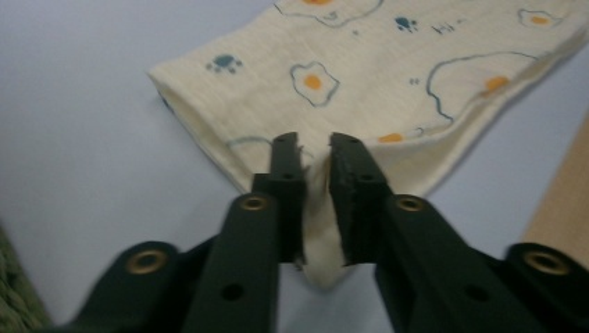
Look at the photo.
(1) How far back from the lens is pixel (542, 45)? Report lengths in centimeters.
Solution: About 19.1 cm from the camera.
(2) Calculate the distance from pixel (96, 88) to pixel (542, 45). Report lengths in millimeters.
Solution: I get 274 mm.
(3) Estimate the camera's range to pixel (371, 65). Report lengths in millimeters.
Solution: Roughly 172 mm from the viewpoint.
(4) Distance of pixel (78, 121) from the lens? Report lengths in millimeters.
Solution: The depth is 157 mm.
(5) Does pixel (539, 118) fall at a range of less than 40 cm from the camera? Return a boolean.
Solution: true
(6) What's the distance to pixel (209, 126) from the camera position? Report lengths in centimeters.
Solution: About 13.7 cm.
